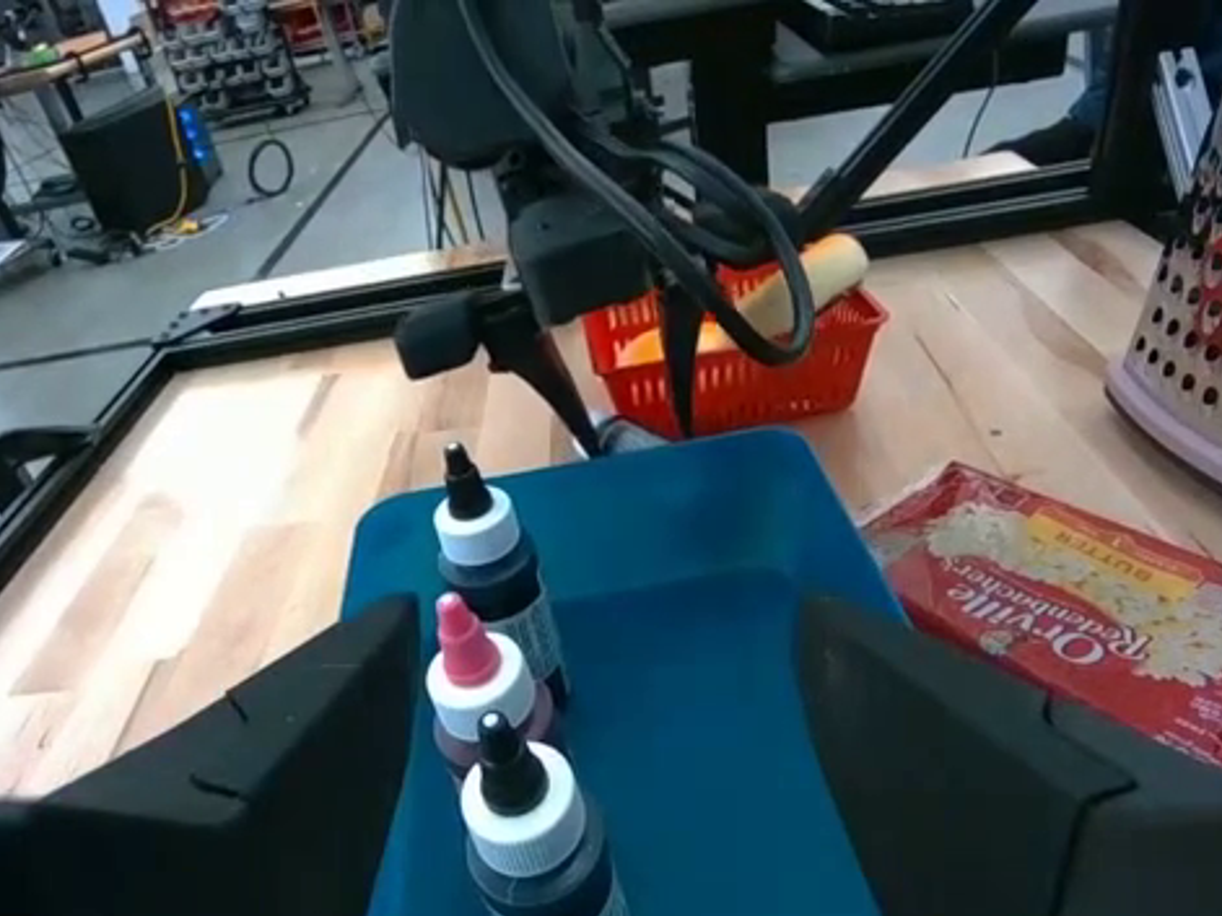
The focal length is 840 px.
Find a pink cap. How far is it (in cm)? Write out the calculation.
Position in the image: (463, 637)
Edges: (439, 598), (482, 684)
Apparent size = sqrt((482 - 439)^2 + (684 - 598)^2) = 96 px
Real size ≈ 2.6 cm
Distance = focal length * real size / apparent size = 840 * 2.6 / 96 = 22.8 cm
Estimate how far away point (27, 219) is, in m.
4.153
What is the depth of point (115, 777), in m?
0.061
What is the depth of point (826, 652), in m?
0.097
